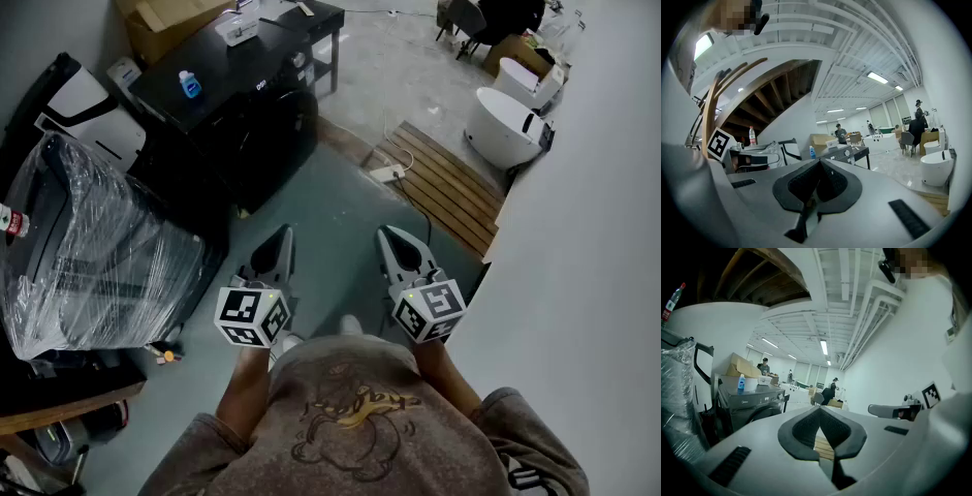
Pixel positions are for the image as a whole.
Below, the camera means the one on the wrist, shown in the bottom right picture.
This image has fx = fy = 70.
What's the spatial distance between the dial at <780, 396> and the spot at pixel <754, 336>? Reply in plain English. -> 4.96m
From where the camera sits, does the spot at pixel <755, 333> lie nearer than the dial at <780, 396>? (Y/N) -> N
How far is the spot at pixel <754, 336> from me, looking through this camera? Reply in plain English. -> The depth is 3.37m.
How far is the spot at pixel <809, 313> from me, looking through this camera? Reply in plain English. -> Its depth is about 1.51m.
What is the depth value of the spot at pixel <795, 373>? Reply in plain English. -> 5.09m.
